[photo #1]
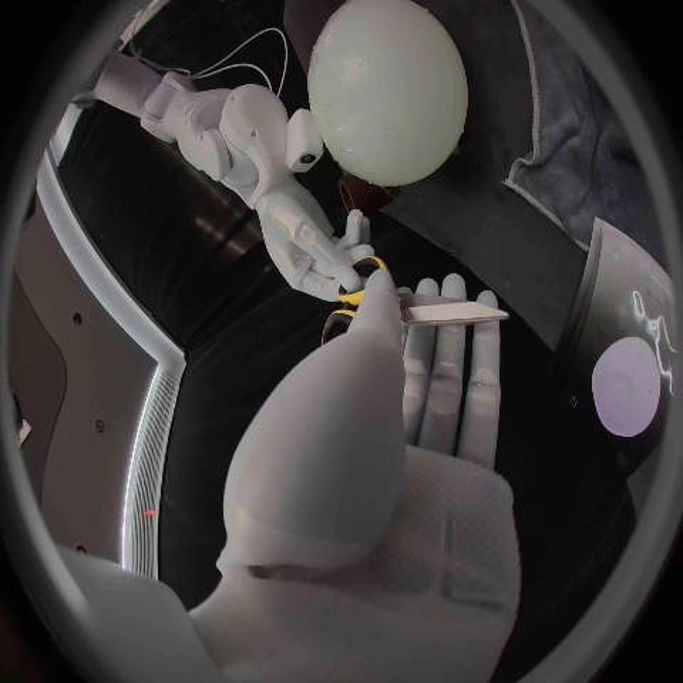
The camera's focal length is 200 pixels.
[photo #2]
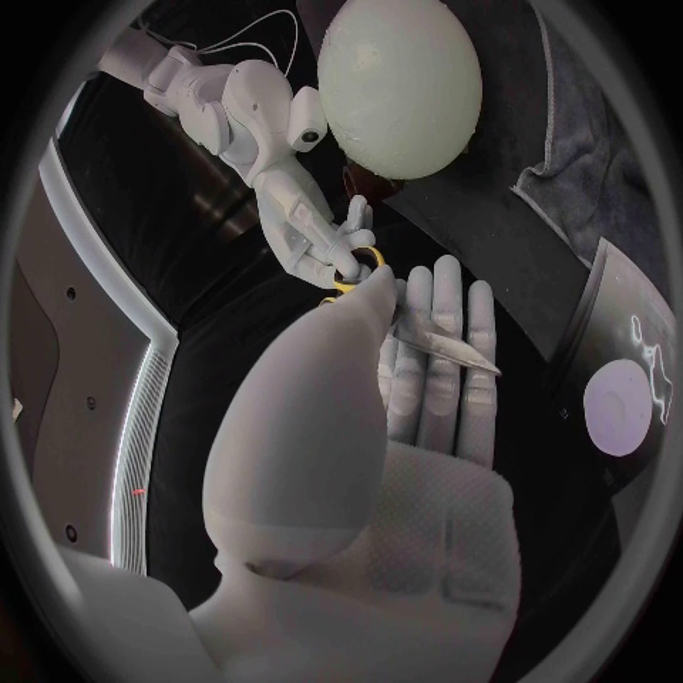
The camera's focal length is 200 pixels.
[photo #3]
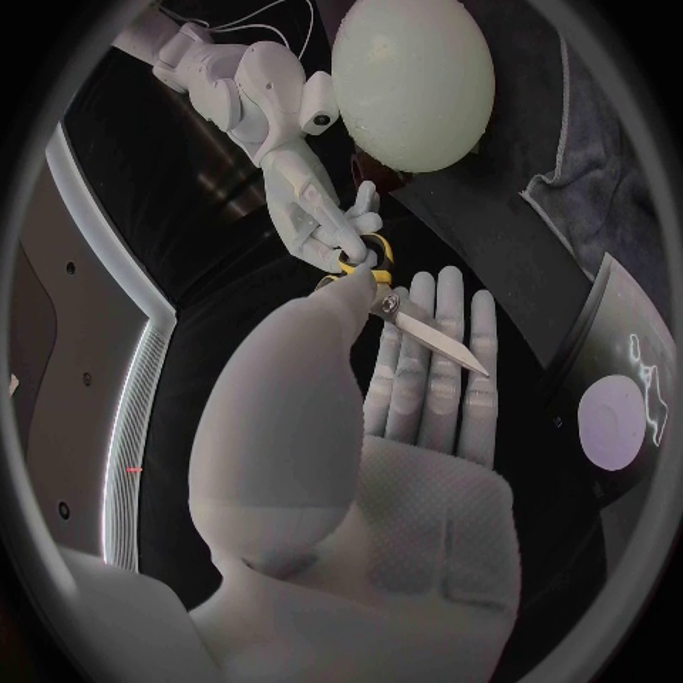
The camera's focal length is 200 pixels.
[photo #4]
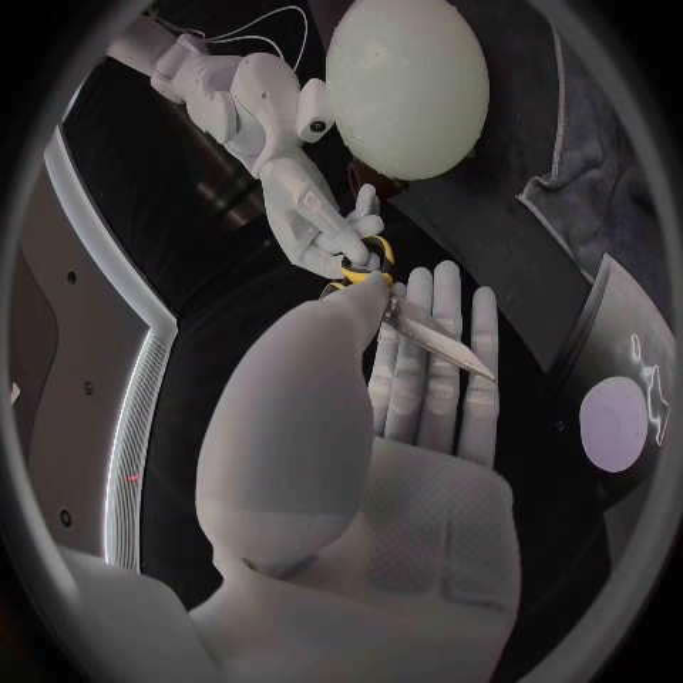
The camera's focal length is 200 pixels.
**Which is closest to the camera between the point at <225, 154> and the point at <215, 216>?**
the point at <225, 154>

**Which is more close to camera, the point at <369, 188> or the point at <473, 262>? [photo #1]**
the point at <473, 262>

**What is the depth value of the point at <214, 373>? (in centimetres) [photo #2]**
roughly 83.9 cm

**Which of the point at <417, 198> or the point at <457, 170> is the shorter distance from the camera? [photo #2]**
the point at <457, 170>

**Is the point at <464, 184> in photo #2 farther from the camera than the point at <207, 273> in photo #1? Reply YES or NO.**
NO

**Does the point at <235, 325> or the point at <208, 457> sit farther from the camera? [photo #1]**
the point at <235, 325>

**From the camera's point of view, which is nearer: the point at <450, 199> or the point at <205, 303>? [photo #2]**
the point at <450, 199>

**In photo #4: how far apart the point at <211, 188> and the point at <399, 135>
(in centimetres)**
roughly 115.7 cm

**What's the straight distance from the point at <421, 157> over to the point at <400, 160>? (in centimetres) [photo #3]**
roughly 2.0 cm

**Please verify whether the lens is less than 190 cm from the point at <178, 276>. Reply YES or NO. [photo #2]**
YES

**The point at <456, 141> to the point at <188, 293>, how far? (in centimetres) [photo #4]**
roughly 151.5 cm

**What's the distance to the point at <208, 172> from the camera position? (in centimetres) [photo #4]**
roughly 74.4 cm

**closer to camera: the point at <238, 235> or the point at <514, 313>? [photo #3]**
the point at <514, 313>

